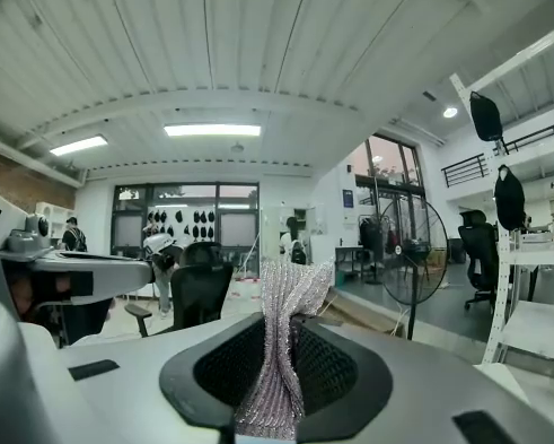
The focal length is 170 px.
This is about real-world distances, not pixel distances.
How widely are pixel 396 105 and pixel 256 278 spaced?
3.556 metres

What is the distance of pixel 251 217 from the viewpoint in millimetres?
3650

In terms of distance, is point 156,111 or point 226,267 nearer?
point 226,267

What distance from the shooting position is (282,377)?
0.291ft

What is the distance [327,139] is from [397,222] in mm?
2967

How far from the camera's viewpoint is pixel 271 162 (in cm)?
350.2

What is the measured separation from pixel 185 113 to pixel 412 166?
6.304 metres

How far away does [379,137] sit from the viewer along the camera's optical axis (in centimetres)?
453.2

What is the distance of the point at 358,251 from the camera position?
3.545 meters

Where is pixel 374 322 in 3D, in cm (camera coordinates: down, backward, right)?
(109.9, -154.2, 106.9)

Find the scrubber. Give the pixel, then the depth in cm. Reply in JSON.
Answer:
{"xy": [282, 336], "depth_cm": 9.2}

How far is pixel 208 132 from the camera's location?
6.155ft

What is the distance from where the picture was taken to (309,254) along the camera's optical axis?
3.058 m

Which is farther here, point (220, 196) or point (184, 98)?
point (220, 196)

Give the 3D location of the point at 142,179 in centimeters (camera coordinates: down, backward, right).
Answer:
(-97.3, -316.6, -295.4)

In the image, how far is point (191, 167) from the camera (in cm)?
326.7

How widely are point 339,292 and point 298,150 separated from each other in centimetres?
264.3

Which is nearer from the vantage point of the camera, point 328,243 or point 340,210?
point 328,243
